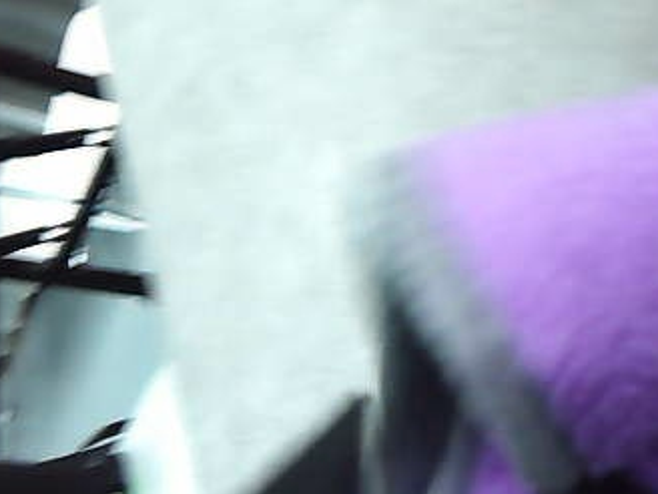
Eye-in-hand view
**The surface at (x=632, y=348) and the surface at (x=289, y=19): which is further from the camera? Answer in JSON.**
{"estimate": "surface at (x=289, y=19)"}

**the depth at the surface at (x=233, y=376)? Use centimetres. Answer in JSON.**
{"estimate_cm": 32.5}

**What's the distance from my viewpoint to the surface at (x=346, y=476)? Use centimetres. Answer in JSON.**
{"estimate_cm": 10.0}

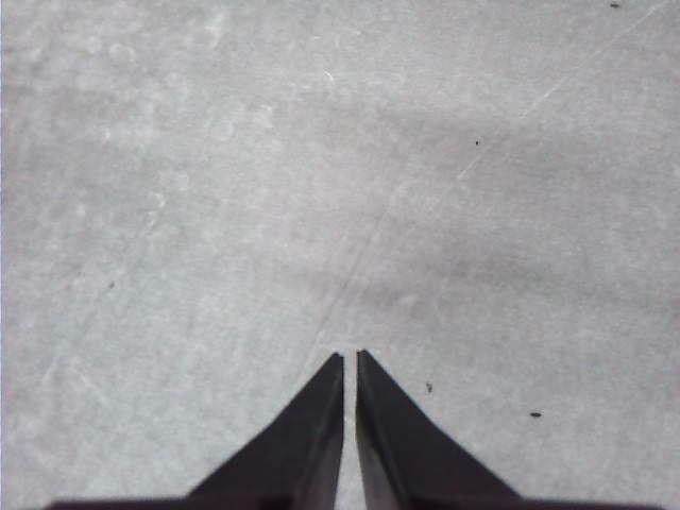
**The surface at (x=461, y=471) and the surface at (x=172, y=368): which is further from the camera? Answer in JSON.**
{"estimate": "surface at (x=172, y=368)"}

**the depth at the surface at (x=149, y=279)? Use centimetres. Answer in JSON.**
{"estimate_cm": 28.7}

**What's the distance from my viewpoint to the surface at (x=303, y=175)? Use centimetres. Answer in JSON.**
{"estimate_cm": 29.1}

